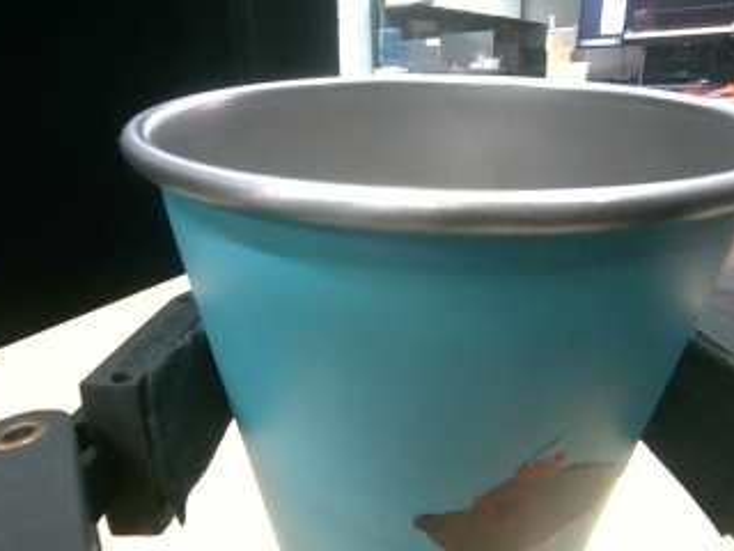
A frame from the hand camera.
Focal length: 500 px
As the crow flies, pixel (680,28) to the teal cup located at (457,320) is 72.3 inches.
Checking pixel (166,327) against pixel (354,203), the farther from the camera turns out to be pixel (166,327).
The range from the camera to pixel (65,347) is 17.4 inches.
